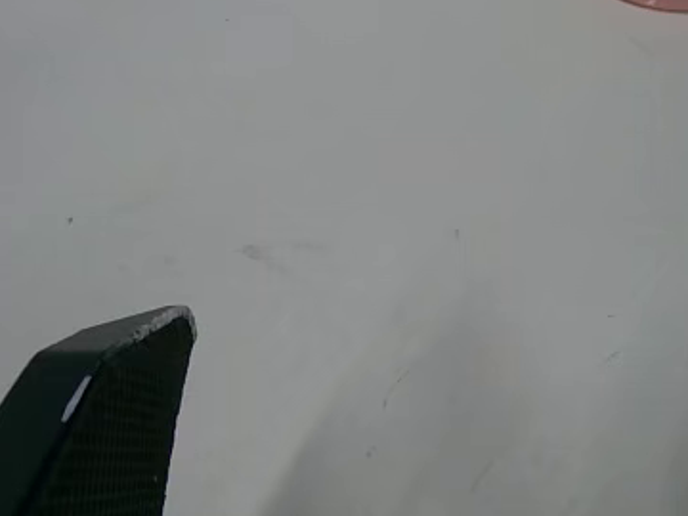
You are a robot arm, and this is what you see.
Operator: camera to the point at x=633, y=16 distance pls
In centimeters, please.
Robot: about 23.9 cm
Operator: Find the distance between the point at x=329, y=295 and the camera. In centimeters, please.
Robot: about 17.0 cm
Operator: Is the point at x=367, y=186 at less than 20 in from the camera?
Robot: yes
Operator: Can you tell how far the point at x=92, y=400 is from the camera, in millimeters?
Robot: about 70 mm
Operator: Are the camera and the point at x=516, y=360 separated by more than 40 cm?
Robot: no
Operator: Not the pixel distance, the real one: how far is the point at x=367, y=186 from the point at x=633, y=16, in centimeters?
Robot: about 11.6 cm
